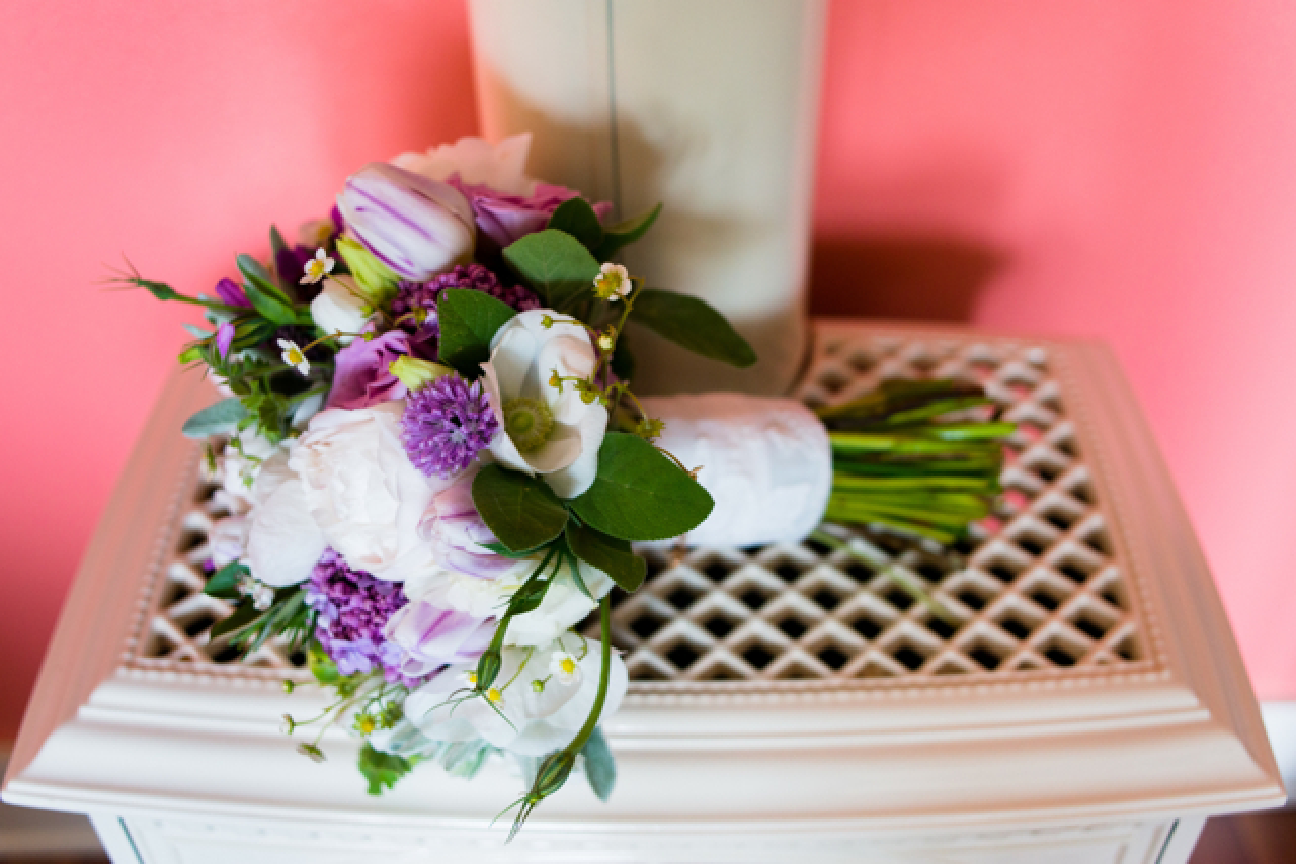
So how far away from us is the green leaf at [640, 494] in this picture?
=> That's 48.1 centimeters.
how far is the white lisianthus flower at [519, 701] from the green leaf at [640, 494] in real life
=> Close to 10.2 centimeters.
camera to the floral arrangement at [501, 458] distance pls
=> About 47.3 centimeters from the camera.
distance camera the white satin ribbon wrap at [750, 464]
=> It's roughly 61.9 centimeters from the lens.
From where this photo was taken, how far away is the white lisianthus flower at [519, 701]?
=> Maybe 49.3 centimeters.
